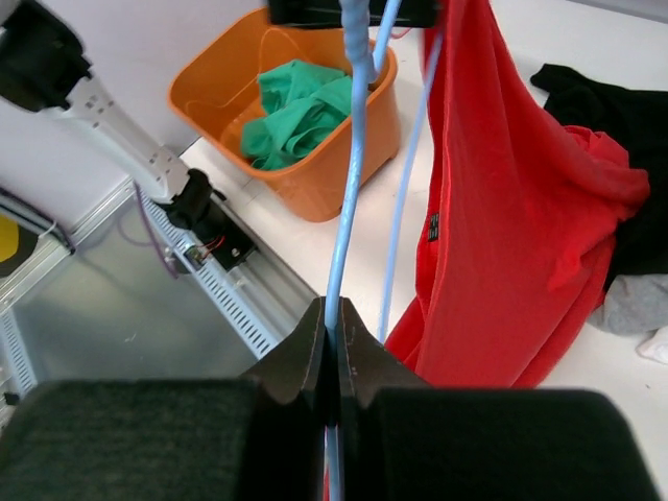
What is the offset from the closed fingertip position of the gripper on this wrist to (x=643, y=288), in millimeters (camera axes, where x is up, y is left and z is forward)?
(-19, -347, 303)

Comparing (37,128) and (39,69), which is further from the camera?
(37,128)

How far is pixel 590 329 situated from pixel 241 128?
2.286 ft

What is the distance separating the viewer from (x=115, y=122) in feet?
1.663

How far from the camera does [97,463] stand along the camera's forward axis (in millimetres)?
30

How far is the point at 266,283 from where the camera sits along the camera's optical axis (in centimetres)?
66.9

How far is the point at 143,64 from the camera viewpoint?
0.790 meters

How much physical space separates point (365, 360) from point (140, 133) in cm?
56.0

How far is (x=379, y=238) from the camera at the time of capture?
0.643m

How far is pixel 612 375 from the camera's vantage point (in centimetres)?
46.8

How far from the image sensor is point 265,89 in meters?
0.702

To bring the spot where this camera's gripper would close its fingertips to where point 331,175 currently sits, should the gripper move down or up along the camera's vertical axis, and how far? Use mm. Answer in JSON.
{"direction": "up", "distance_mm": 133}

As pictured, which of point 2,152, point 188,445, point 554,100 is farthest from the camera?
point 2,152

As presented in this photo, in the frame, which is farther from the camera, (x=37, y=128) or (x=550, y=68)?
(x=37, y=128)

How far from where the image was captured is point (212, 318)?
0.673 meters

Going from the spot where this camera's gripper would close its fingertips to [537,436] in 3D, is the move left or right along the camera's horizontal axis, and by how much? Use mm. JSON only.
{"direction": "right", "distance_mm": 17}

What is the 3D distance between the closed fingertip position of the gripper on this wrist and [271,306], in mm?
511

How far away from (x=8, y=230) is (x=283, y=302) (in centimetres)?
208.7

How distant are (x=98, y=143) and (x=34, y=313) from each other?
1.658ft

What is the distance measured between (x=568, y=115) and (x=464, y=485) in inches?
28.26

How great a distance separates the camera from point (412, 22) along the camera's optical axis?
0.688 feet

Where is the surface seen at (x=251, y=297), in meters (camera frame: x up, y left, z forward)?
(-0.069, 0.137, 0.665)

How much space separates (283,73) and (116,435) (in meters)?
0.717

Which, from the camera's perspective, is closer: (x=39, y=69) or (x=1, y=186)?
(x=39, y=69)

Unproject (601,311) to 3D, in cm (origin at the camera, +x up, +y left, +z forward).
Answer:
(-6.7, -32.0, 48.4)

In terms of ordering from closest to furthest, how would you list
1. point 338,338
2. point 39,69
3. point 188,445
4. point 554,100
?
1. point 188,445
2. point 338,338
3. point 39,69
4. point 554,100

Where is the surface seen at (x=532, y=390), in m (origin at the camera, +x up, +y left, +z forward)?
(-0.011, -0.016, 0.033)
